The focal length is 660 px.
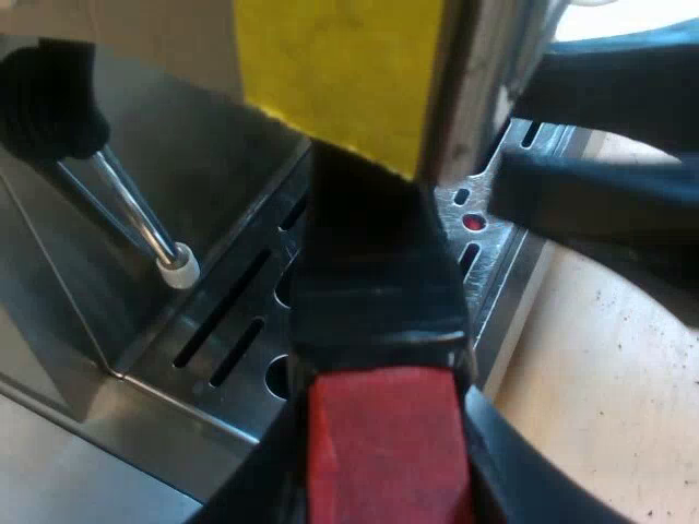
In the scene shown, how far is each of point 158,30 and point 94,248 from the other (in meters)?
0.139

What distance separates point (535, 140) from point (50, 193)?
24.6 centimetres

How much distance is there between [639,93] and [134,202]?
157mm

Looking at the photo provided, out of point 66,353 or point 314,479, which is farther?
point 66,353

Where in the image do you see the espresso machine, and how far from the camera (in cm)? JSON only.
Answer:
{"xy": [163, 131], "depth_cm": 21.9}

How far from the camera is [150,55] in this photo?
0.313 ft

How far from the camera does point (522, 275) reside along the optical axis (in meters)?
0.299

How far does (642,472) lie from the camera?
302 millimetres

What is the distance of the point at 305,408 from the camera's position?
0.100 meters

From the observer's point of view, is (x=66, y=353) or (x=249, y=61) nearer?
(x=249, y=61)

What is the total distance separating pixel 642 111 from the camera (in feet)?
0.661

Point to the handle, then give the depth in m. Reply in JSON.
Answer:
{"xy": [371, 273], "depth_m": 0.099}

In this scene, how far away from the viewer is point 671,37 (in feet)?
0.640

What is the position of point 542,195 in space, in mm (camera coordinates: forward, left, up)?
(172, -48, 21)

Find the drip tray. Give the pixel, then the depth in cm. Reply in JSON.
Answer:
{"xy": [235, 328], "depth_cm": 26.6}

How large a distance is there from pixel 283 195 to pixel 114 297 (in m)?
0.100

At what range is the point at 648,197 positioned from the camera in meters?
0.158

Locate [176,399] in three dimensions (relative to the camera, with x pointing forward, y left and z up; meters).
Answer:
(0.247, 0.067, -0.045)

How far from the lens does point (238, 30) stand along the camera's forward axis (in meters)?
0.083

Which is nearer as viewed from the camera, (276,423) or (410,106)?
(410,106)
